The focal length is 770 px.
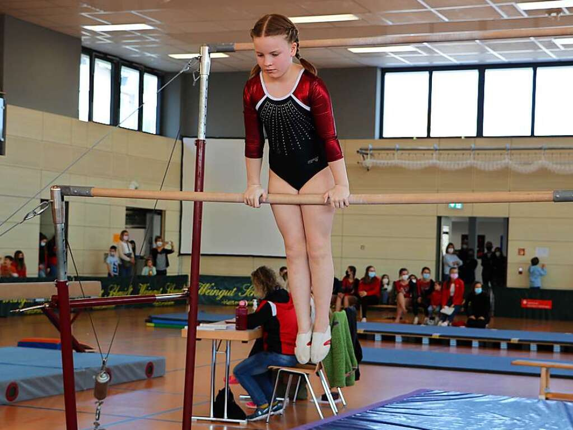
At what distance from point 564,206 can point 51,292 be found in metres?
15.7

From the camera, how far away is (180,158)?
944 inches

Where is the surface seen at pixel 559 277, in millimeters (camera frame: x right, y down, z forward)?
(7329, 1670, 20794)

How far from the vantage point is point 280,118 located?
13.3 ft

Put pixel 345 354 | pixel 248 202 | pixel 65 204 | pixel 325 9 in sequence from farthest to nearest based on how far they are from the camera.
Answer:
pixel 65 204, pixel 325 9, pixel 345 354, pixel 248 202

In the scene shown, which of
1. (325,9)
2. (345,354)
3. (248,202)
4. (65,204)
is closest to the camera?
(248,202)

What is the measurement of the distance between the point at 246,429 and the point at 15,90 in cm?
1299

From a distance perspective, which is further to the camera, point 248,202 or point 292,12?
point 292,12

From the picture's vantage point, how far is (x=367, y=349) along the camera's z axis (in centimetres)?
1357

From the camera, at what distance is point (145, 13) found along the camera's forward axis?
1750cm

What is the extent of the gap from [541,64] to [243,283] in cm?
1038

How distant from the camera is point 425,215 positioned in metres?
22.0

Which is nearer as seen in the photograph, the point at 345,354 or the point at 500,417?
the point at 500,417

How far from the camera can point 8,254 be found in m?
18.0

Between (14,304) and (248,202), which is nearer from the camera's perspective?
(248,202)

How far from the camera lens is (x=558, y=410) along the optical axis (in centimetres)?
670

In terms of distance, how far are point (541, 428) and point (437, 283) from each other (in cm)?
1241

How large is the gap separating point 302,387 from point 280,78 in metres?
6.06

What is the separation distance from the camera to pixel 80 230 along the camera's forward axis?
20.3 meters

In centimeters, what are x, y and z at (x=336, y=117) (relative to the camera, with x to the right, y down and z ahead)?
(149, -289, 2292)

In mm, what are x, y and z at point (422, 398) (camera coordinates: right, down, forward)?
(1266, 1703, 7199)

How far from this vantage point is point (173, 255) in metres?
23.9

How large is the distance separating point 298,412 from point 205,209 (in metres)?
15.2
